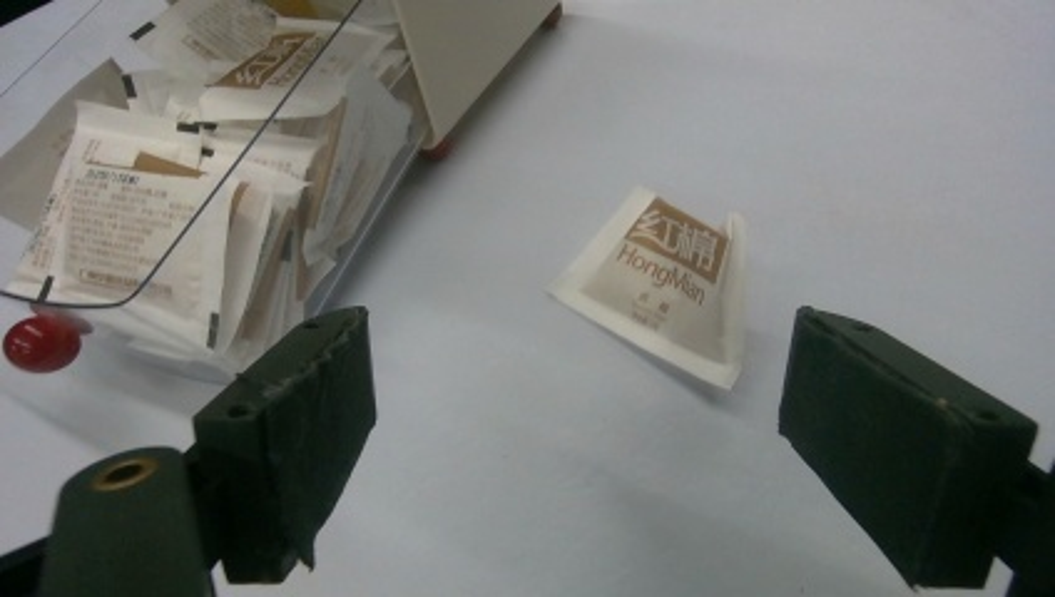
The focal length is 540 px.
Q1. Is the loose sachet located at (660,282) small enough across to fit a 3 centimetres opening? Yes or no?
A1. No

